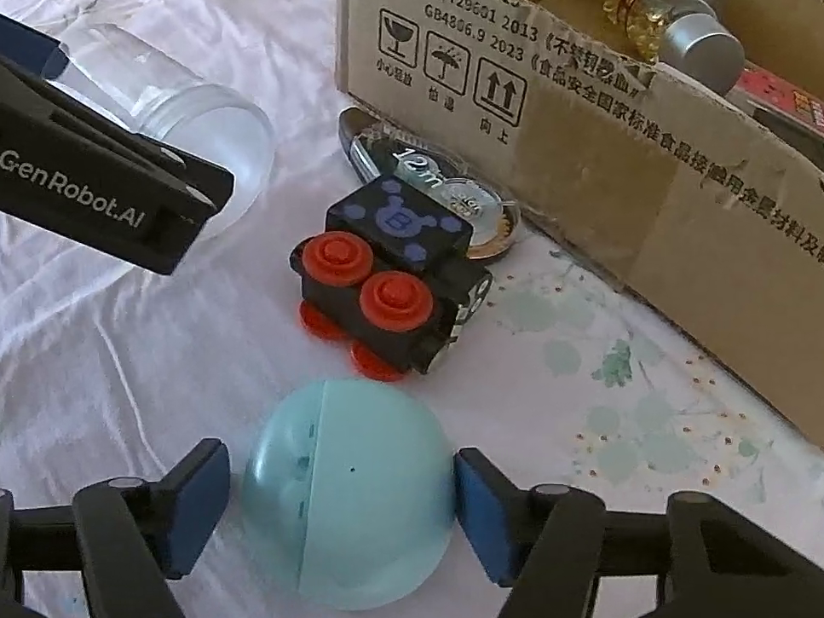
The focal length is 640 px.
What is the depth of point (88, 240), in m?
0.12
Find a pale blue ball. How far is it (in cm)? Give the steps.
Position in the image: (351, 493)
Edge pixels: (239, 494), (453, 494)
Apparent span = 453 − 239 = 214 px
Real span ≈ 4.4 cm
Distance from the camera = focal length × real span / apparent span = 640 × 4.4 / 214 = 13.2 cm
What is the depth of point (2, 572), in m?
0.07
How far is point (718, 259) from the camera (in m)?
0.16
